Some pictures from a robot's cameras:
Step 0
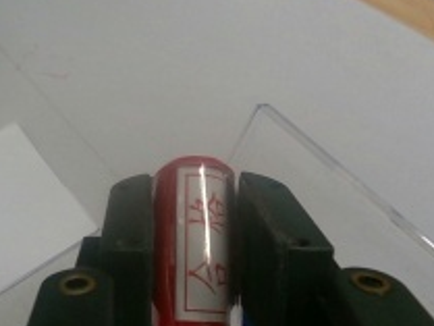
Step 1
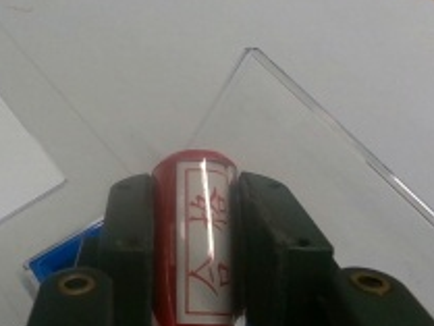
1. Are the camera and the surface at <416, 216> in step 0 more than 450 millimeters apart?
nope
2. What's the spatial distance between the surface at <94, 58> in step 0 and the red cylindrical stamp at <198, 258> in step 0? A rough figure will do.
306 millimeters
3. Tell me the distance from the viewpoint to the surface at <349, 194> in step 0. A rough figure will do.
302 millimeters
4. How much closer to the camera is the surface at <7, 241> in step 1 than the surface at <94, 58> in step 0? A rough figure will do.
147 millimeters
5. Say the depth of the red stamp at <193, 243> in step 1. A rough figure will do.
94 millimeters
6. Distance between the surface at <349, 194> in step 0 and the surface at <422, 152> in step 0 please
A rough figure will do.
70 millimeters
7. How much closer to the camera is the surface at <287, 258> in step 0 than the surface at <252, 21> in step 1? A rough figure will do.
269 millimeters
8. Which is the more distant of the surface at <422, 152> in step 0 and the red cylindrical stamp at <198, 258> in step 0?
the surface at <422, 152> in step 0
